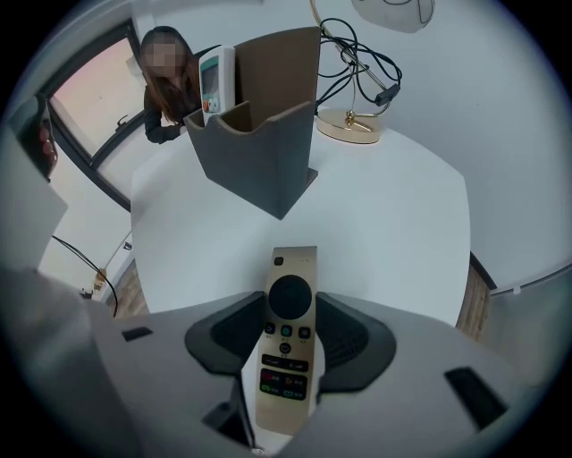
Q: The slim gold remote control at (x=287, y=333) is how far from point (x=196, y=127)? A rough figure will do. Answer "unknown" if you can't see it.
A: about 23 cm
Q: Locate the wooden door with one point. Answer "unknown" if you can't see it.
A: unknown
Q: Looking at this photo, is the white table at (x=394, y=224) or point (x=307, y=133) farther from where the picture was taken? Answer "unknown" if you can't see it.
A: the white table at (x=394, y=224)
